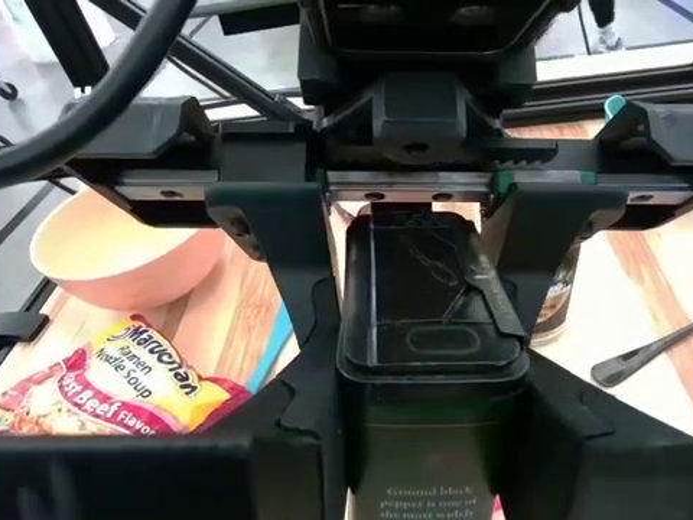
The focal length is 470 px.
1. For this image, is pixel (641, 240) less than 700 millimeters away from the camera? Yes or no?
Yes
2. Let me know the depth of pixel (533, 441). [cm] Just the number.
6.9
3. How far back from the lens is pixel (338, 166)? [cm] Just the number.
13.1
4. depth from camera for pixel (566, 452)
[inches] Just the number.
2.3
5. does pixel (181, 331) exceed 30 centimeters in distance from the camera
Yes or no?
Yes
